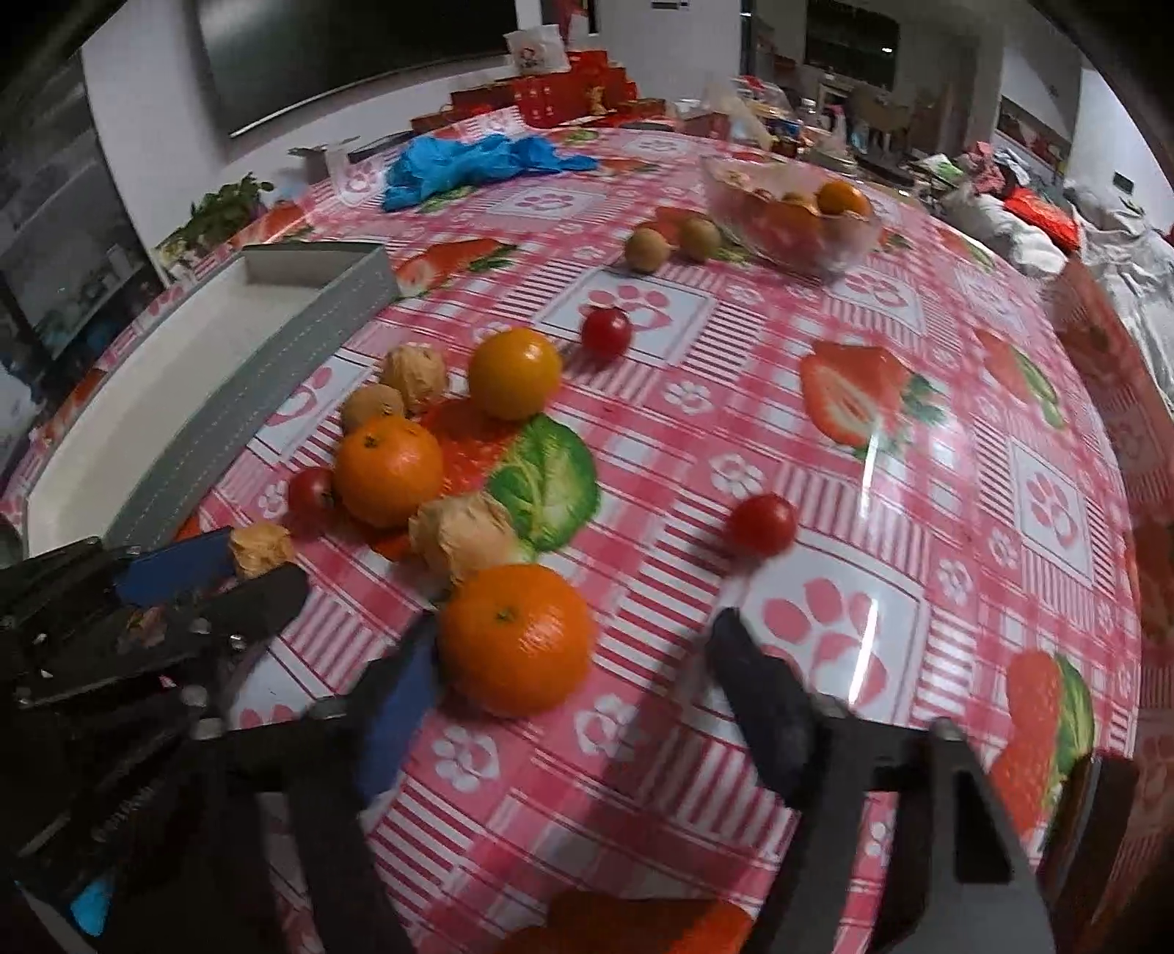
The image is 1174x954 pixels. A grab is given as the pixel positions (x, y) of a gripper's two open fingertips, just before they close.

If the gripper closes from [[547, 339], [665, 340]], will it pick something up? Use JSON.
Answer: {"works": true}

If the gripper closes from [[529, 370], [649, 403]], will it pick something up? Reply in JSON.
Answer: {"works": false, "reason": "misses"}

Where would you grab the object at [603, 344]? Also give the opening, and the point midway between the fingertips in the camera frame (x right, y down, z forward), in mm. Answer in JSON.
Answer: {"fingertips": [[555, 349], [657, 348]], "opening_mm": 44, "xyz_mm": [13, -66, 185]}

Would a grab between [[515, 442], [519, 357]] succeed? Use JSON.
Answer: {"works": true}

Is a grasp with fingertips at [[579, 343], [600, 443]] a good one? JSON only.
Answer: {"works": false, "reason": "slips"}

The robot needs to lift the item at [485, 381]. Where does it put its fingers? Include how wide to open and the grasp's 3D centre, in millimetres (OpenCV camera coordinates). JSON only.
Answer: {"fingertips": [[457, 398], [579, 393]], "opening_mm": 48, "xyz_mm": [-22, -41, 168]}

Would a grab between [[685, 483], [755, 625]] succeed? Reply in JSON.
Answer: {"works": false, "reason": "slips"}

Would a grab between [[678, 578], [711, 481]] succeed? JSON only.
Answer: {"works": false, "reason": "slips"}

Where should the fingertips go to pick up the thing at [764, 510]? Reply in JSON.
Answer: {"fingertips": [[675, 586], [818, 495]]}

